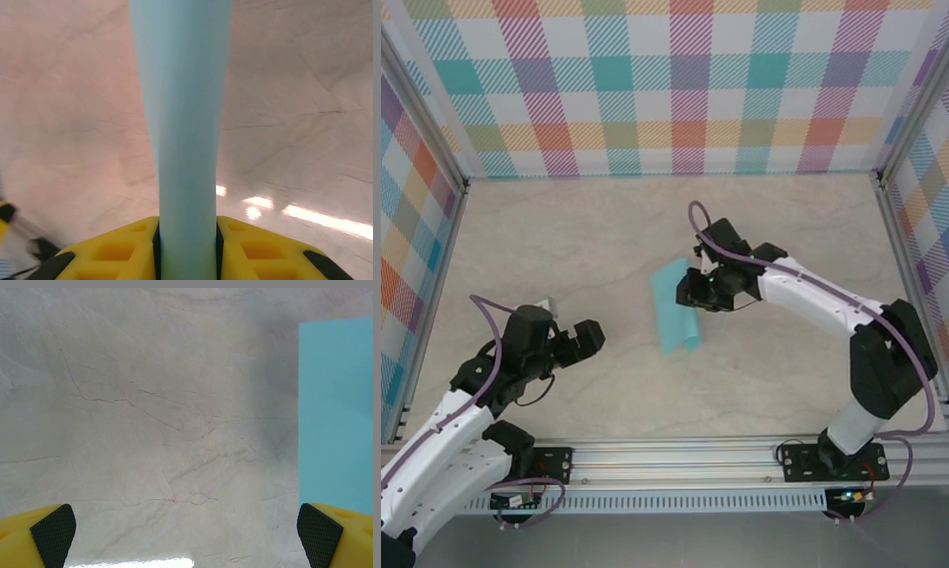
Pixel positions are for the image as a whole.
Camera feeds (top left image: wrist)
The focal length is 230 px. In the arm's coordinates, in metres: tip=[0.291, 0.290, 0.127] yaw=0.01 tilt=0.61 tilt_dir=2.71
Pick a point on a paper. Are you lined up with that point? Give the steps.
Paper: pixel (183, 117)
Spot straight below the gripper: (262, 157)
Gap right in the image ≈ 0.008 m (measured in the arm's xy plane; from this camera angle, the point appears left of the landing spot)
Gap up in the image ≈ 0.047 m
Image right, in the arm's axes = (cos(yaw), sin(yaw)) = (cos(0.01), sin(0.01)) = (1.000, 0.010)
Image up, in the arm's axes = (-sin(yaw), cos(yaw)) = (-0.010, 1.000)
Move = gap right × image right + gap up × image up = 0.008 × (1.000, 0.010) + 0.047 × (-0.010, 1.000) = (0.008, 0.047) m
New position = tip + move = (0.291, 0.290) + (0.008, 0.047) = (0.299, 0.337) m
Distance to move = √(0.008² + 0.047²) = 0.048 m
Lined up (within 0.02 m)? 0.048 ≥ 0.02, so no
